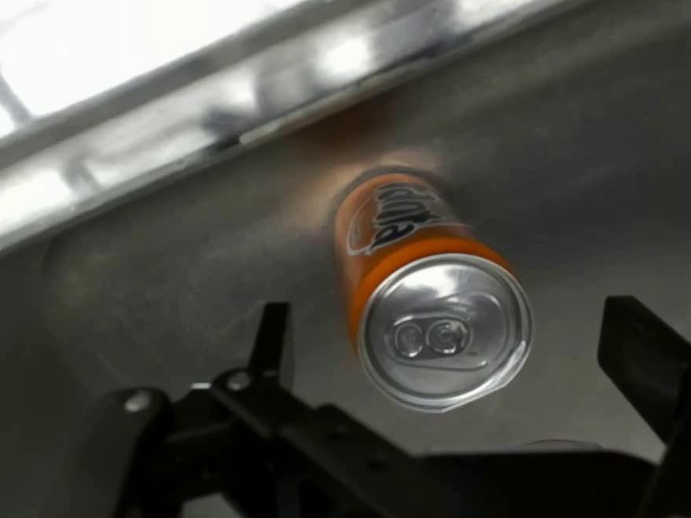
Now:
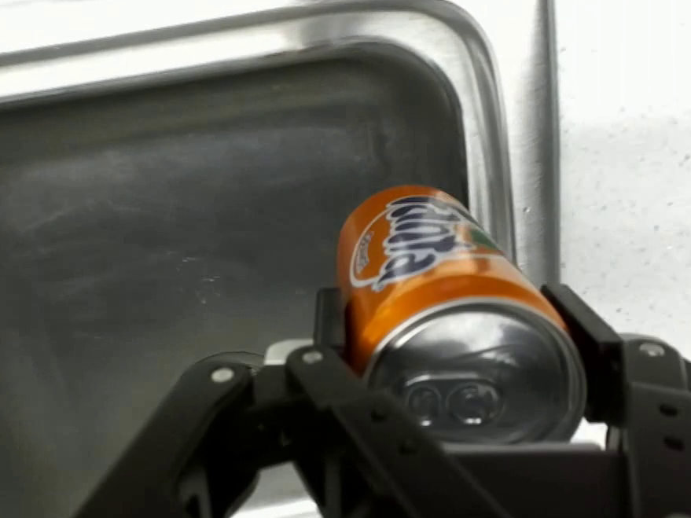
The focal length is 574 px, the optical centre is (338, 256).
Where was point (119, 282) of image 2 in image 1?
[356, 380]
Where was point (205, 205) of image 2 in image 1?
hidden
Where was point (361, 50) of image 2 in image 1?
out of view
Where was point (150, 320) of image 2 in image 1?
[405, 422]
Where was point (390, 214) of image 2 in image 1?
moved
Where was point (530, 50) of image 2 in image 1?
out of view
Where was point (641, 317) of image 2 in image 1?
out of view
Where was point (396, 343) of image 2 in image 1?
moved
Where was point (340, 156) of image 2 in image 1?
[684, 115]
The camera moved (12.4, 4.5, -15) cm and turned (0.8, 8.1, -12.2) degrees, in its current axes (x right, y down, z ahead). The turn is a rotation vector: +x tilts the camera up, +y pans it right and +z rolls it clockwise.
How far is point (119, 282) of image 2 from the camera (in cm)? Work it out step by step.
In image 1: (356, 380)
Lens distortion: small
Without the rotation = (356, 380) rotated by (-0.8, -8.1, 12.2) degrees = (247, 382)
Parallax in x = 247 − 119 = 128 px
Pixels from centre = 247 − 338 = -91 px
Depth = (focal length × move right − pixels from centre × move ahead) / parallax = (574 × 12.4 − (-91) × (-15)) / 128 = (7117.6 − 1365) / 128 = 5752.6 / 128 = 44.9 cm
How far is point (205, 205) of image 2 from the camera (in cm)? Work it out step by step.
In image 1: hidden, so can't triangulate
Depth by eye ≈ 43.2 cm
